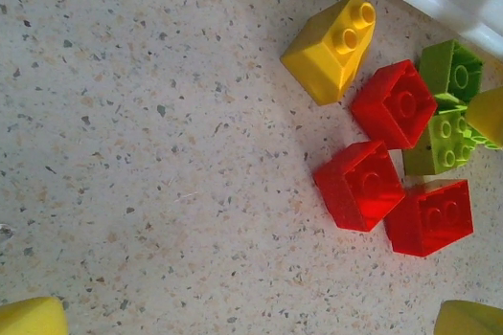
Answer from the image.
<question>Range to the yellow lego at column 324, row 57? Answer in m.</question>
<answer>approximately 0.154m</answer>
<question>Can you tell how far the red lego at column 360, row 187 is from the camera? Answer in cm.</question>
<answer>approximately 16.9cm</answer>
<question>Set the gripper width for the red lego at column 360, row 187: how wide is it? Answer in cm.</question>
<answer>approximately 3.6cm</answer>
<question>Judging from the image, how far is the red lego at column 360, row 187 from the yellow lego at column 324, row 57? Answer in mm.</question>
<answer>approximately 59mm</answer>
